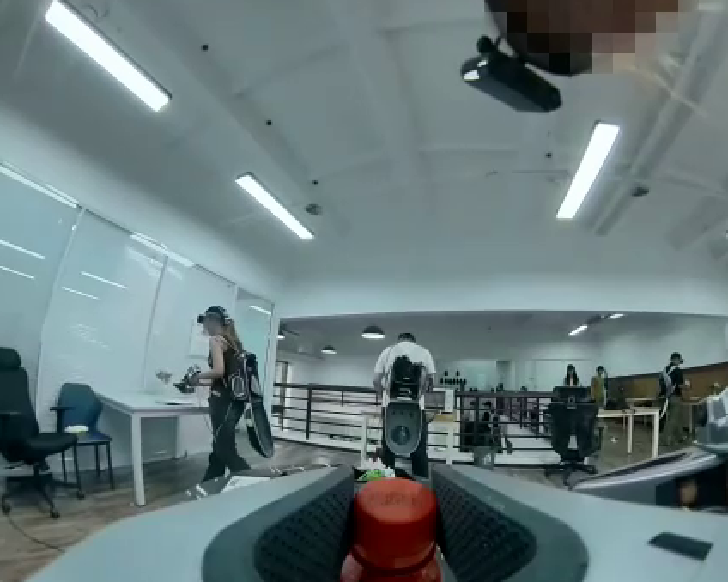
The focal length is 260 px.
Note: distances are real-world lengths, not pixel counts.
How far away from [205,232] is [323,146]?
192.7 cm

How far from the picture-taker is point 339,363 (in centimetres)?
591.1

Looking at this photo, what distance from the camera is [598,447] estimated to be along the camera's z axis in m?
1.819

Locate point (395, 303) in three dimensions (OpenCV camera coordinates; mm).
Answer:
(492, 181, 4001)

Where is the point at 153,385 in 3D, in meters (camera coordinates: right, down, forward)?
(-2.405, 0.947, 2.375)

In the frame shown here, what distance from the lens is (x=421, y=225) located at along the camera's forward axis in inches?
170.06

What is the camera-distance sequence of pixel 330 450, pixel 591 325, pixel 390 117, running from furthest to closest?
pixel 591 325 > pixel 330 450 > pixel 390 117

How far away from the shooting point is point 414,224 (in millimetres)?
4372

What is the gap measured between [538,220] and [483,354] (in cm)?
272.0

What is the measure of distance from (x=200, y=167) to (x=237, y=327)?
233.4 centimetres

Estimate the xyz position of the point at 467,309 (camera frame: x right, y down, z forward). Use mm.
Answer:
(1504, 244, 3572)

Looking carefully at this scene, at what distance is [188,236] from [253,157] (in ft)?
4.217

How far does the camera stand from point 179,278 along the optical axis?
294.0 cm

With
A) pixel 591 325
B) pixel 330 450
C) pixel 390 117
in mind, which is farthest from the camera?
pixel 591 325

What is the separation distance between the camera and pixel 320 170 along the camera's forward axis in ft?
11.744

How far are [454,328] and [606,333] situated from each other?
3.348 meters

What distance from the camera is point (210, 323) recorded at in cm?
197.6

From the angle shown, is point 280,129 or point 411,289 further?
point 411,289

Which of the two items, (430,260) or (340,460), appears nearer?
(340,460)

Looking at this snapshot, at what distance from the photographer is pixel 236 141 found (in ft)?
9.291

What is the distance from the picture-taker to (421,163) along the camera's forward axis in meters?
3.301

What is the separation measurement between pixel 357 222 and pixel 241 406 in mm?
3519
